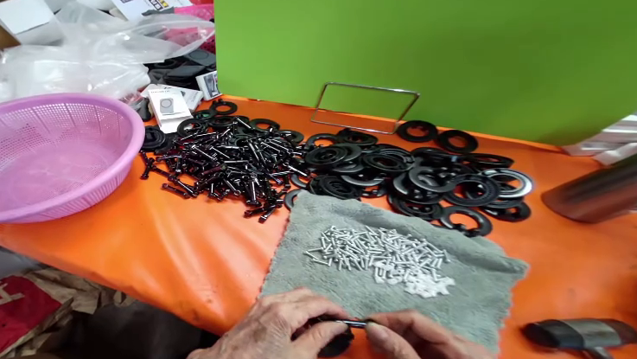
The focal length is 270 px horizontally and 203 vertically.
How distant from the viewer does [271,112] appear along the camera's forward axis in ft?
1.83

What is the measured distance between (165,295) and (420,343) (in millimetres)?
248

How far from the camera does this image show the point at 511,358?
0.33 meters

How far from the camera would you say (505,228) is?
0.48 metres

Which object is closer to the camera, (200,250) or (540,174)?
(200,250)

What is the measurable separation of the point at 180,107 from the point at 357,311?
1.624 ft

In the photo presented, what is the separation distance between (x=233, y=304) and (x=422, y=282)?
0.21m

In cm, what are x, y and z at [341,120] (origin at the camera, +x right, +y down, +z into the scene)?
(3.3, -14.5, 58.0)

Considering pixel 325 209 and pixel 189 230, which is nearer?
pixel 189 230

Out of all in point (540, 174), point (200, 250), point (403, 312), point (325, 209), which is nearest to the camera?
point (403, 312)

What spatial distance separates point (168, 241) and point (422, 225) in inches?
12.57

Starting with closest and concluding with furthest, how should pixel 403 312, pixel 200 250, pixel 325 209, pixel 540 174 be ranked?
1. pixel 403 312
2. pixel 200 250
3. pixel 325 209
4. pixel 540 174

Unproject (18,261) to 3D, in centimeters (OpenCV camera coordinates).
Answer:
(-73.8, 27.8, 44.8)

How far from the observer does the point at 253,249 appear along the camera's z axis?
33.1cm

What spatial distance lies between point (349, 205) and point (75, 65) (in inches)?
21.98

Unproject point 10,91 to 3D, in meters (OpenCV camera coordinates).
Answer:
(-0.541, -0.226, 0.340)

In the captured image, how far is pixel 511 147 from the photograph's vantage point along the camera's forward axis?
0.61 meters

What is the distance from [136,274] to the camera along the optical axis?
263 mm

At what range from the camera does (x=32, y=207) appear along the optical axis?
0.647 feet

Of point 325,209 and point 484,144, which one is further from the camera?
point 484,144

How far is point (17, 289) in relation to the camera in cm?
38.4

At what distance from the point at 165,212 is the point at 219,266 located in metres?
0.13

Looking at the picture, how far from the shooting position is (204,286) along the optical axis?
10.89 inches
